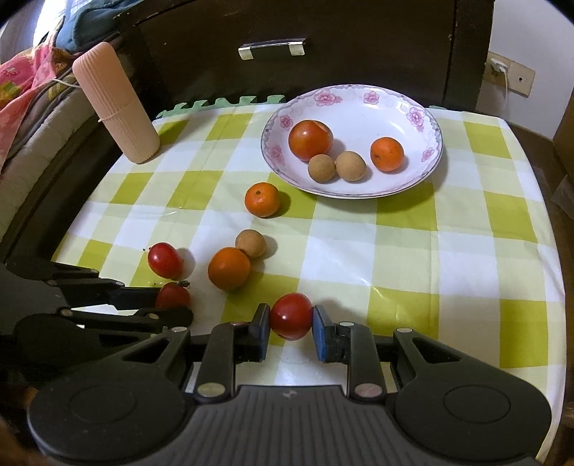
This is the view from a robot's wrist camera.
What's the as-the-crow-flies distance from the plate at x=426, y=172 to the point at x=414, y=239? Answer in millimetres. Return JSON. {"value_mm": 58}
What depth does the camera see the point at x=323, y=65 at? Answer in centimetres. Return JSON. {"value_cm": 29.4}
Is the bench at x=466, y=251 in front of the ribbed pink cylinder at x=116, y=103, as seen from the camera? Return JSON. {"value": true}
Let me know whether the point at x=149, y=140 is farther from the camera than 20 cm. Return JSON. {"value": true}
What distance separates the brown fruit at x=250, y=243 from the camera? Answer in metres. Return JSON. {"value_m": 0.216}
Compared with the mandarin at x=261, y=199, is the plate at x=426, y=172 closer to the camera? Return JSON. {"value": true}
